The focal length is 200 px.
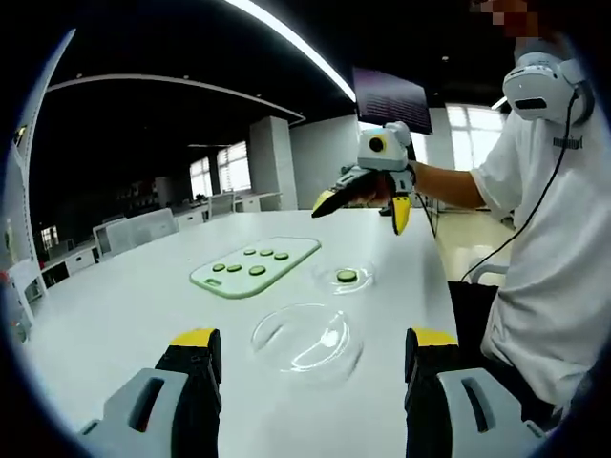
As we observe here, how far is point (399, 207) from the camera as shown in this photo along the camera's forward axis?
222mm

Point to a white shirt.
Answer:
(545,229)

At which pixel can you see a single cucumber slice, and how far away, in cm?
[347,275], 30.9 cm

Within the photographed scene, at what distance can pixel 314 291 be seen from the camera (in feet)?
0.95

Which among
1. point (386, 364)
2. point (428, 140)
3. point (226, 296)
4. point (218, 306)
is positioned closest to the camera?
point (386, 364)

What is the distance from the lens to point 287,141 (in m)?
4.57

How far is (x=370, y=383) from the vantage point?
0.13 metres

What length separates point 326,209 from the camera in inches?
10.85

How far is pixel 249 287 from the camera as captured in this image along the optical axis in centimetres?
30.4

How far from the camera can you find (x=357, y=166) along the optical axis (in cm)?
32.5

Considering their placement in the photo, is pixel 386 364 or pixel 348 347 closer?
pixel 386 364

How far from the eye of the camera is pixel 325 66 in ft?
6.67

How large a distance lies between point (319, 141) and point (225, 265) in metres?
5.11

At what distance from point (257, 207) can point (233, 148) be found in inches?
107.23

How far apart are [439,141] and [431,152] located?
14.13 inches

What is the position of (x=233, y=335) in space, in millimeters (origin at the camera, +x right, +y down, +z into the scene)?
(-92, 121, 202)

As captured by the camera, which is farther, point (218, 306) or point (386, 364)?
point (218, 306)

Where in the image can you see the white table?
(125, 305)

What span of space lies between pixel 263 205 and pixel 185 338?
15.107ft

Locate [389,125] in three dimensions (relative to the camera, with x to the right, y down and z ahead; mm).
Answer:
(128, -177, 283)
